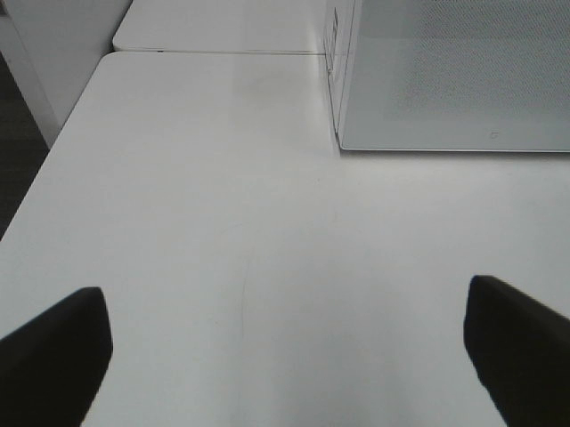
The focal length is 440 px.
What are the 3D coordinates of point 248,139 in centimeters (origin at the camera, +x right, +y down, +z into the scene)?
(-4.6, -7.1, 56.7)

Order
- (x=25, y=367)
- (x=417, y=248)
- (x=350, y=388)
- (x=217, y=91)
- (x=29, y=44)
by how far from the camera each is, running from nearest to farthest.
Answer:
(x=25, y=367)
(x=350, y=388)
(x=417, y=248)
(x=29, y=44)
(x=217, y=91)

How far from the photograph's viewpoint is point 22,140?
5.600ft

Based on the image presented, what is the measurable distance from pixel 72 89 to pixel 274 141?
0.959 feet

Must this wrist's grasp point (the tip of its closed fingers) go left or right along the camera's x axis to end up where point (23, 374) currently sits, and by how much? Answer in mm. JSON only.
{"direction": "left", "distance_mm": 49}

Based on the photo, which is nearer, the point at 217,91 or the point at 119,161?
the point at 119,161

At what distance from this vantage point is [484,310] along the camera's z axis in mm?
110

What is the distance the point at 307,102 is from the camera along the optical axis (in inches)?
24.49

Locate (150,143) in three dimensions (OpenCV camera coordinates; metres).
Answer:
(-0.169, -0.064, 0.558)

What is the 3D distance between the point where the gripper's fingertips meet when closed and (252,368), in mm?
271

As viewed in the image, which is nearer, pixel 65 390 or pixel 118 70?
pixel 65 390

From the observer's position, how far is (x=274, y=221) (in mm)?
474

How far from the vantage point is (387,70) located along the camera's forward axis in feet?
1.480

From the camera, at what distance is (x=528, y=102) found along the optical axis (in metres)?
0.484

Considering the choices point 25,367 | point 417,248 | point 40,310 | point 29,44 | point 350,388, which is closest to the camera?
point 25,367

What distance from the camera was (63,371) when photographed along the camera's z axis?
98 millimetres

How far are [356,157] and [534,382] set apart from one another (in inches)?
18.20

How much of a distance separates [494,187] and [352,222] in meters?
0.178

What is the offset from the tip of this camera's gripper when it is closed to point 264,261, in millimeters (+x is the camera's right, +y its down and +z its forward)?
(-19, 36, 317)

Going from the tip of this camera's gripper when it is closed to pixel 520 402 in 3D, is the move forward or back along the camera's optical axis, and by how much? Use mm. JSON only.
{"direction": "back", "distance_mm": 23}

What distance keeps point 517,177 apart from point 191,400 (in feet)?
1.416

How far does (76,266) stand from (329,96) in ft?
1.296

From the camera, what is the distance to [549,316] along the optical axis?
0.095m

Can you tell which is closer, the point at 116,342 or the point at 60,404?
the point at 60,404

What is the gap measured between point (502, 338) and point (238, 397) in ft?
0.954

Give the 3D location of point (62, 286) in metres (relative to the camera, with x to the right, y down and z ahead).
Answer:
(-0.207, 0.087, 0.416)

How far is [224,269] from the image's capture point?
43.0 cm
